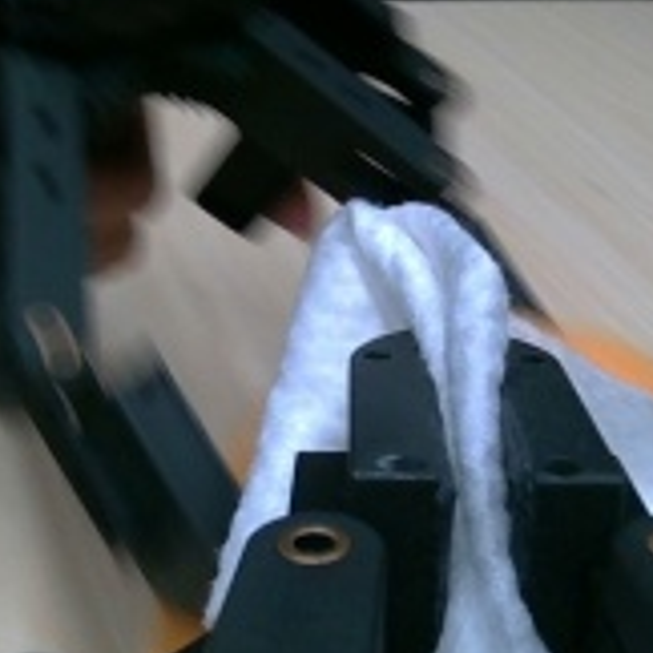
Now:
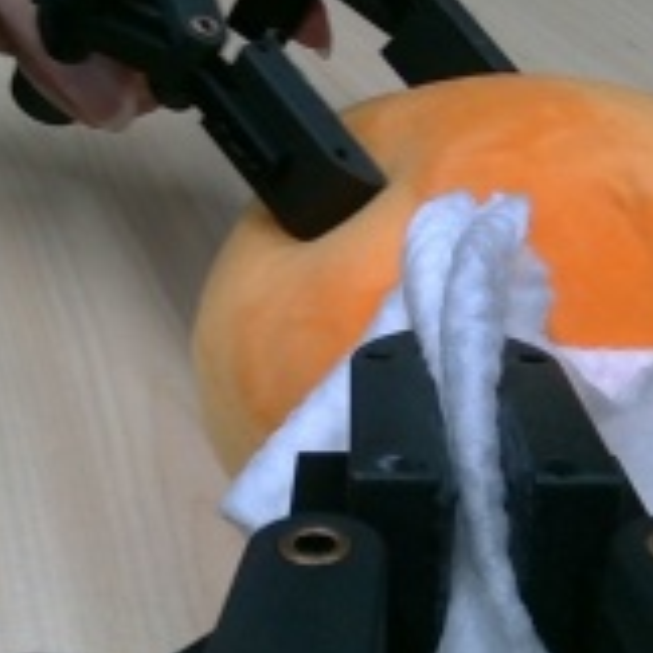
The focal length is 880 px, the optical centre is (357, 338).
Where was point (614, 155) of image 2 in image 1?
hidden
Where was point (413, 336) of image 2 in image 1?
on the gripper
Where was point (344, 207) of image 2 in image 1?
hidden
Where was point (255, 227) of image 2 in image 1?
hidden
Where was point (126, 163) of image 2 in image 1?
hidden
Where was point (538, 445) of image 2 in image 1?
on the gripper
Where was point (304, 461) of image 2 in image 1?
on the gripper
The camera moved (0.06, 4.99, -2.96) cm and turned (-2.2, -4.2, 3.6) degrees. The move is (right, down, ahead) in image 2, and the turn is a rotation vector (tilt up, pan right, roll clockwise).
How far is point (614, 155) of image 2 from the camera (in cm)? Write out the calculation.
In image 1: hidden, so can't triangulate
Estimated depth ~ 13.2 cm
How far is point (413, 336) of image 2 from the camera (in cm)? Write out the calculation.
In image 1: it moves with the camera, so can't triangulate
Estimated depth ~ 10.0 cm
